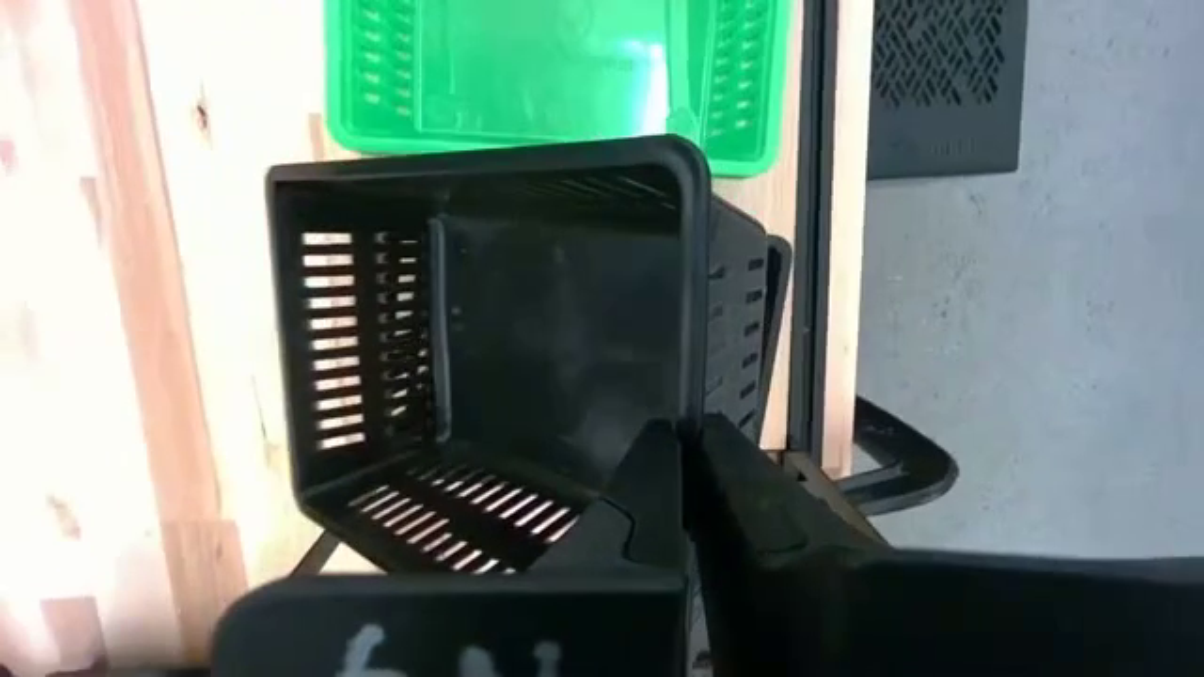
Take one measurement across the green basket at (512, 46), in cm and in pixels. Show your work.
True size ≈ 16.3 cm
Edges: (328, 88), (781, 88)
Size in the image = 781 - 328 = 453 px
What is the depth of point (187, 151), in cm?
31.4
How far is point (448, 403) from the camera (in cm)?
22.5
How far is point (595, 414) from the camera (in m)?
0.19
